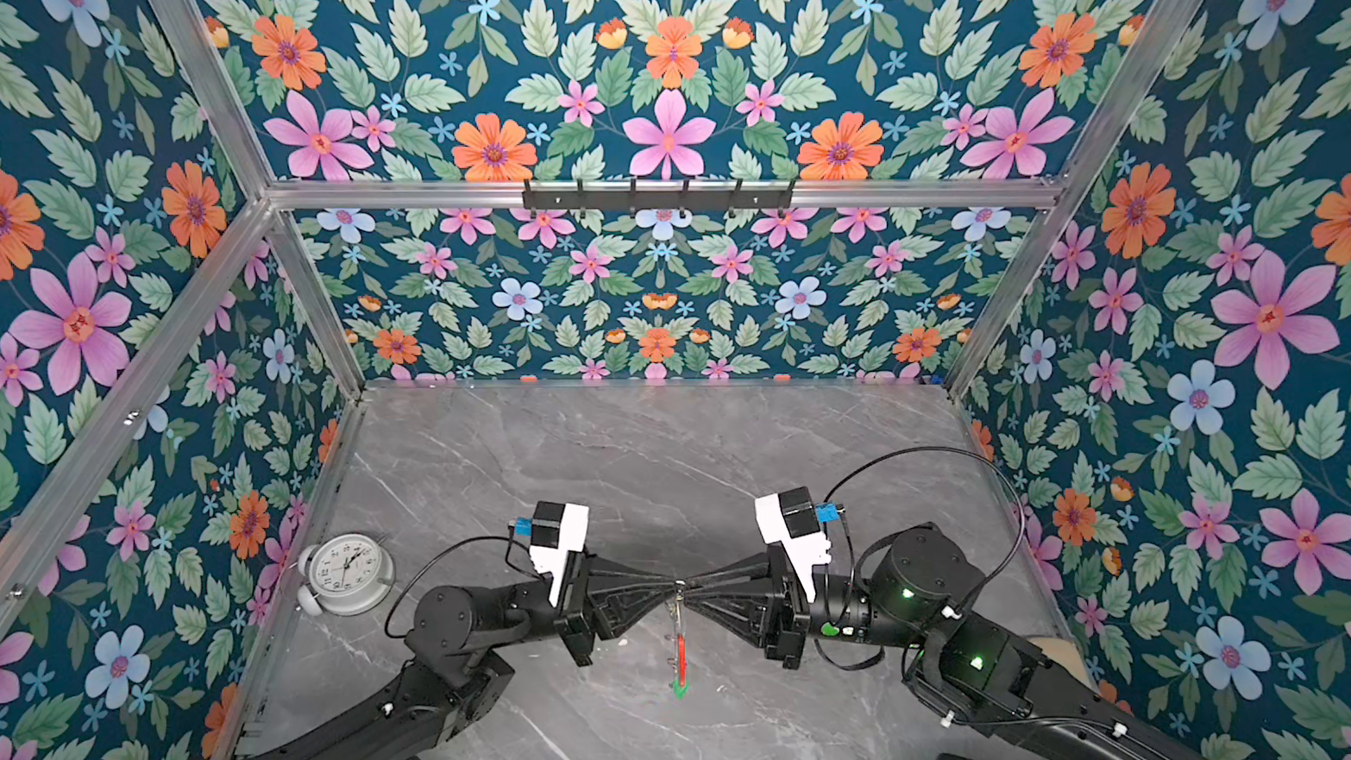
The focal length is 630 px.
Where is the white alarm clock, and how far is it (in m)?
(341, 574), 0.927 m
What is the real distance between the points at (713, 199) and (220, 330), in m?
0.728
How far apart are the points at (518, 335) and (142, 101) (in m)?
0.610
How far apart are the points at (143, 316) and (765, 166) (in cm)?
84.3
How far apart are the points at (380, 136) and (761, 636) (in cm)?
83.3
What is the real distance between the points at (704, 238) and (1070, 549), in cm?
75.3
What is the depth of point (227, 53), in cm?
81.4
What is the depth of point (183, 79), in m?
0.803
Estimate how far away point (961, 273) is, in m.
1.082
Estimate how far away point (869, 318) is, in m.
1.162
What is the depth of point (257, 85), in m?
0.846
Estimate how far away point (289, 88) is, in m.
0.846
